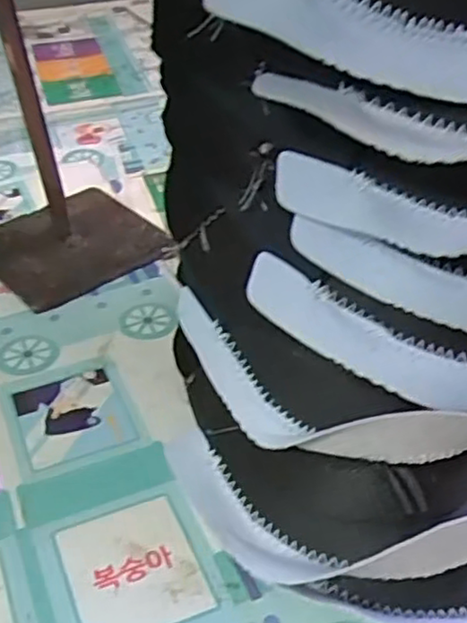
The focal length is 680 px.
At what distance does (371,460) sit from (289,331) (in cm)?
6.9

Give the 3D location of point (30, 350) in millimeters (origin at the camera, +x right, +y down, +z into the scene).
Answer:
(-135, 26, 447)

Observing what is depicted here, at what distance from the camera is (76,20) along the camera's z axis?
1020 mm

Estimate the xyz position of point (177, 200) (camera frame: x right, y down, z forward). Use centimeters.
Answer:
(-3.1, -6.2, 37.9)

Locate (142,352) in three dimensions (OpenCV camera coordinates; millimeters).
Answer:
(-61, 27, 449)

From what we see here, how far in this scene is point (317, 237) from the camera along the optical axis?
306 millimetres

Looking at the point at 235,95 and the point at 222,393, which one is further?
the point at 222,393

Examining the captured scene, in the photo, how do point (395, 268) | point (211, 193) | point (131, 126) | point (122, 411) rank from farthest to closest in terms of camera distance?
point (131, 126), point (122, 411), point (211, 193), point (395, 268)

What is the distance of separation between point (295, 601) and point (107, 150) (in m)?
0.493

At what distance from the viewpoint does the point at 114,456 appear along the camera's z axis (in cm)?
37.5

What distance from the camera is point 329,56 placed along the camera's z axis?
0.250 metres

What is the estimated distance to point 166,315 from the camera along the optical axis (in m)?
0.476

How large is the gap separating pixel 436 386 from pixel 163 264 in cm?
27.4

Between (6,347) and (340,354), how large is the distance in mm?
246

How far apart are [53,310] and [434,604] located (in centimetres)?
30.7

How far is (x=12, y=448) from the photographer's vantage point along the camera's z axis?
1.231 ft

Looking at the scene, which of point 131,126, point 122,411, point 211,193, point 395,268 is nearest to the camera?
point 395,268

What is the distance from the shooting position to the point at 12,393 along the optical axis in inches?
16.36

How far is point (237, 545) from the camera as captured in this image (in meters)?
0.327

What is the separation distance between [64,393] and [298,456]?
16.4 centimetres

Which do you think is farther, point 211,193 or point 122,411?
point 122,411

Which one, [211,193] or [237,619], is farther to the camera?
[211,193]

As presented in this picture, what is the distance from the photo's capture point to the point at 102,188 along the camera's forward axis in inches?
23.98
